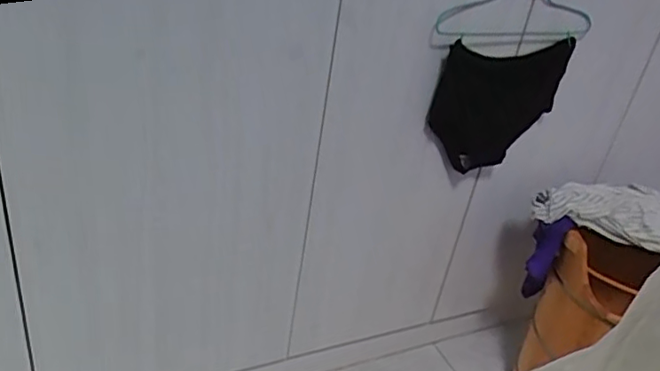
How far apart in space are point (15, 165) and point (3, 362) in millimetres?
428

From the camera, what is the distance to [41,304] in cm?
117.4

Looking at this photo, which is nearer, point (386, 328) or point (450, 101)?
point (450, 101)

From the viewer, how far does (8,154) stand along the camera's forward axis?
0.992 metres

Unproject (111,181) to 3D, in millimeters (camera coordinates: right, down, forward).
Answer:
(-388, -7, 1036)

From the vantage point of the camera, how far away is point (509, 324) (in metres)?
1.575

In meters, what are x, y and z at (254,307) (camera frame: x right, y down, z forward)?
(-0.162, 0.260, 1.245)

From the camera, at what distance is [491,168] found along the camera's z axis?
116.1 cm

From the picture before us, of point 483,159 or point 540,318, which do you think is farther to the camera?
point 540,318

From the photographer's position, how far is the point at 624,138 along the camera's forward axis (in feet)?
4.216

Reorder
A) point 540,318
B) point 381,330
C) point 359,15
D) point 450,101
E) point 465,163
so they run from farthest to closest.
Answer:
point 381,330
point 540,318
point 465,163
point 450,101
point 359,15

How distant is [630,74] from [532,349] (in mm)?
647

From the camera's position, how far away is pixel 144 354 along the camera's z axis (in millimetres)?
1225

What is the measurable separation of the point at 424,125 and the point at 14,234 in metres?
0.783

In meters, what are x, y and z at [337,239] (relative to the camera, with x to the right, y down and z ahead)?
(0.015, 0.107, 1.168)

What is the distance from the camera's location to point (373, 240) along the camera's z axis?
1227 mm

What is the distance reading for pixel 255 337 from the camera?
51.17 inches

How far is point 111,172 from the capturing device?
1012 millimetres

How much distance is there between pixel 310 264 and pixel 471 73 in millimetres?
490

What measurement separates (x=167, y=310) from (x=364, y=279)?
42.7 centimetres

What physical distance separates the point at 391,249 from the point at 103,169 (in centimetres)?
61.6

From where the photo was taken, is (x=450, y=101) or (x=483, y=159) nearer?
(x=450, y=101)

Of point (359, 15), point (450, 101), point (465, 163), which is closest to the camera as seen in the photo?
point (359, 15)
